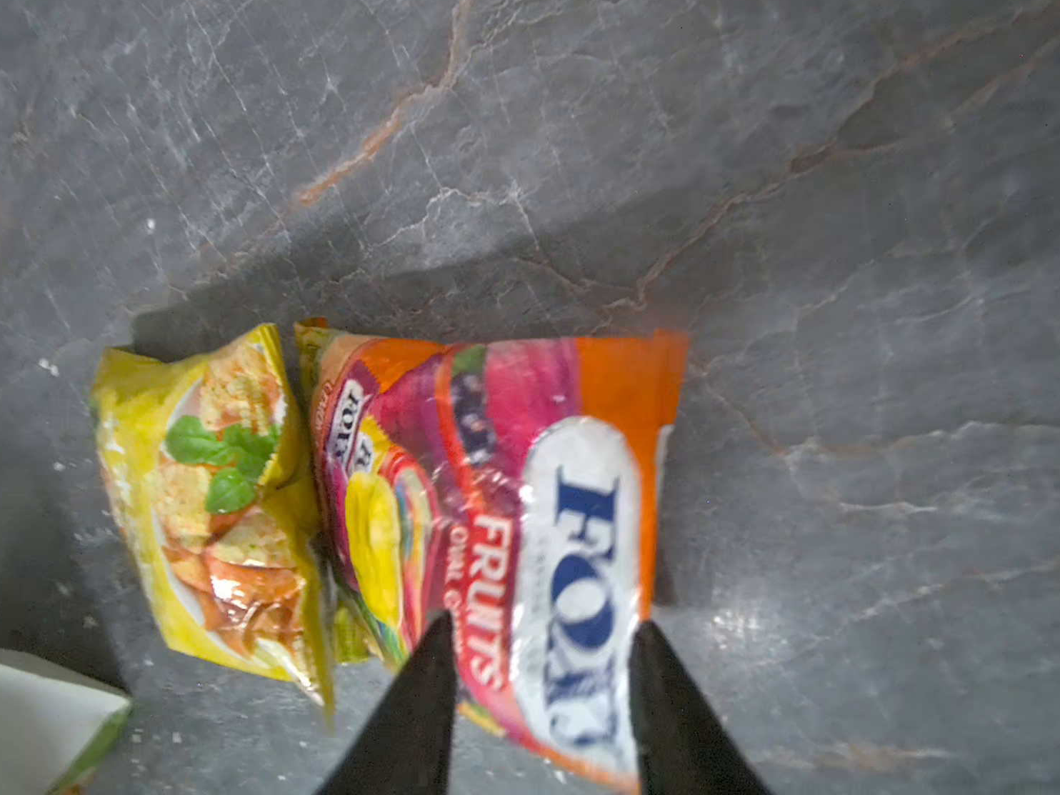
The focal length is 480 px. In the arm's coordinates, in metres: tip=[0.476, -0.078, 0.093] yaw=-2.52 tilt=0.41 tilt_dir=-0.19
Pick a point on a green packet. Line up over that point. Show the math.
Green packet: at (38, 716)
Where the gripper would land: (549, 613)
Offset right in the image ~ -0.291 m
Offset up in the image ~ -0.147 m
Image right, in the arm's axes = (cos(yaw), sin(yaw)) = (cos(-2.52), sin(-2.52)) = (-0.813, -0.582)
Image up, in the arm's axes = (-sin(yaw), cos(yaw)) = (0.582, -0.813)
Move = offset right * image right + offset up * image up = -0.291 * (-0.813, -0.582) + (-0.147) * (0.582, -0.813) = (0.151, 0.289) m
Goal = tip + move = (0.476, -0.078) + (0.151, 0.289) = (0.627, 0.211) m
Distance to move = sqrt(0.151**2 + 0.289**2) = 0.326 m
Lined up to begin with (within 0.02 m)? 0.326 >= 0.02, so no
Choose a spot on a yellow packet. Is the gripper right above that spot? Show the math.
Yellow packet: at (204, 460)
Where the gripper would land: (549, 613)
Offset right in the image ~ -0.123 m
Offset up in the image ~ 0.011 m
Image right, in the arm's axes = (cos(yaw), sin(yaw)) = (cos(-2.52), sin(-2.52)) = (-0.813, -0.582)
Image up, in the arm's axes = (-sin(yaw), cos(yaw)) = (0.582, -0.813)
Move = offset right * image right + offset up * image up = -0.123 * (-0.813, -0.582) + 0.011 * (0.582, -0.813) = (0.106, 0.063) m
Goal = tip + move = (0.476, -0.078) + (0.106, 0.063) = (0.582, -0.015) m
Distance to move = sqrt(0.106**2 + 0.063**2) = 0.123 m
Lined up (within 0.02 m)? 0.123 >= 0.02, so no
